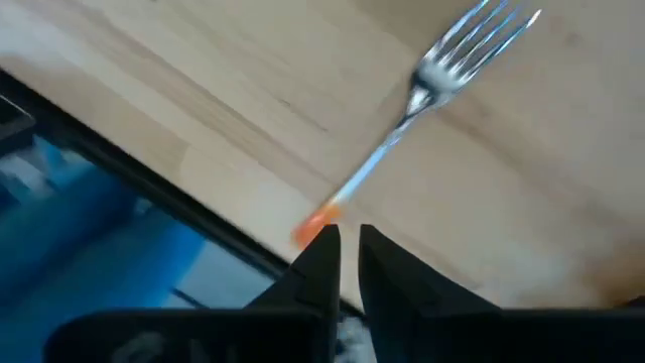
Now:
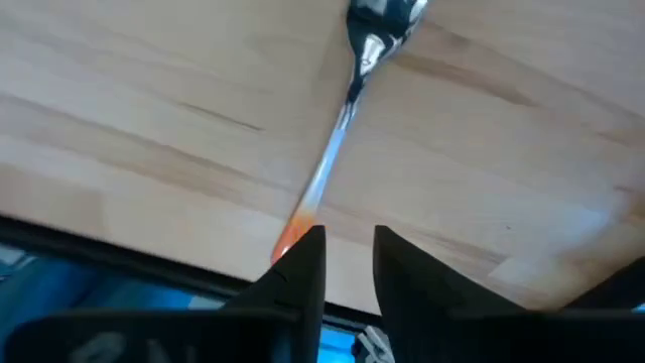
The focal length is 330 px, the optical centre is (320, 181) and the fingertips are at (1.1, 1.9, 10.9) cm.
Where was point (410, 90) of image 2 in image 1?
[441, 136]
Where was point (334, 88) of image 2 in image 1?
[386, 119]
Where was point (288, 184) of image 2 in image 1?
[329, 176]
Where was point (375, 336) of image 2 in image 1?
[351, 329]
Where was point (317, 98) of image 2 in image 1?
[372, 122]
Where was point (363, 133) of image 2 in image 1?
[398, 157]
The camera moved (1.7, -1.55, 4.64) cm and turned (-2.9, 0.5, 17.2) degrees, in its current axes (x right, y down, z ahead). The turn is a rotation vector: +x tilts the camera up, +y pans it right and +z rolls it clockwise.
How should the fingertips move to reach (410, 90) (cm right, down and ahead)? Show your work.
Same point in image 1: (441, 136)
Lens distortion: small
Without the rotation = (441, 136) rotated by (2.9, -0.5, -17.2) degrees = (418, 86)
Parallax in x = 418 - 410 = 8 px, too small to triangulate
Depth ≈ 13.0 cm
Right of the camera = (x - centre x) × depth / focal length = (410 - 320) × 13.0 / 330 = 3.5 cm
Down from the camera = (y - centre y) × depth / focal length = (90 - 181) × 13.0 / 330 = -3.6 cm
From the fingertips = (right, down, depth) - fingertips = (3.5, -3.6, 13.0) - (1.1, 1.9, 10.9) = (2.4, -5.5, 2.1) cm
If I closed now, would that point be between the fingertips? no
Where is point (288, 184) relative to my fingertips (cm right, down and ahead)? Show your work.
Same point in image 1: (329, 176)
Lens distortion: small
Without the rotation = (329, 176) rotated by (2.9, -0.5, -17.2) degrees = (322, 158)
Parallax in x = 322 - 288 = 34 px
Pixels from centre = 322 - 320 = 2 px
Depth = (focal length × move right - pixels from centre × move ahead) / parallax = (330 × 1.7 - 2 × 4.64) / 34 = (561 - 9.28) / 34 = 551.72 / 34 = 16.2 cm
Right of the camera = (x - centre x) × depth / focal length = (288 - 320) × 16.2 / 330 = -1.6 cm
Down from the camera = (y - centre y) × depth / focal length = (184 - 181) × 16.2 / 330 = 0.1 cm
From the fingertips = (right, down, depth) - fingertips = (-1.6, 0.1, 16.2) - (1.1, 1.9, 10.9) = (-2.7, -1.8, 5.3) cm
If I closed now, would that point be between the fingertips? no
